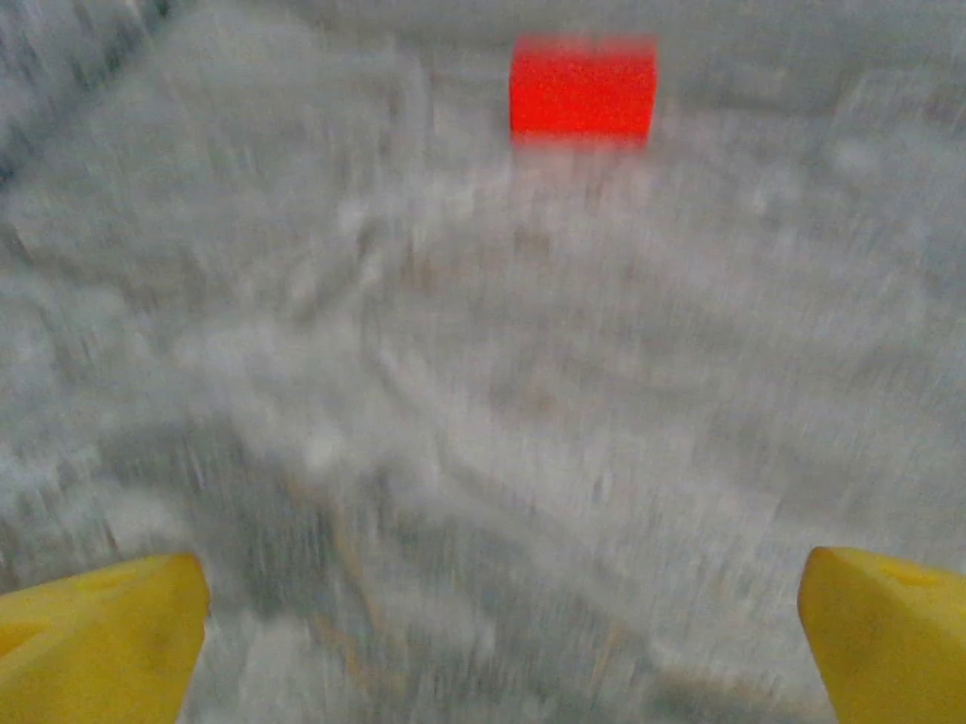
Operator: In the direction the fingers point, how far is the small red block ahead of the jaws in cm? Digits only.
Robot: 20.3
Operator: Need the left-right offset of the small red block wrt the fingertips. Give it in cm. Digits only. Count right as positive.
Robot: 3.5
